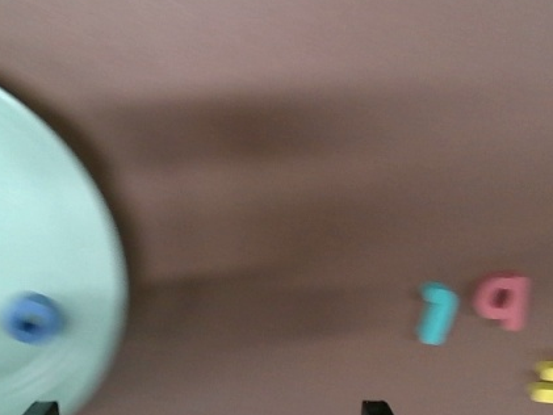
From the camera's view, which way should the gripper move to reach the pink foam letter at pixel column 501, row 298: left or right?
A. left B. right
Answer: B. right
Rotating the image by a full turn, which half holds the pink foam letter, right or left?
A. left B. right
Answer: B. right
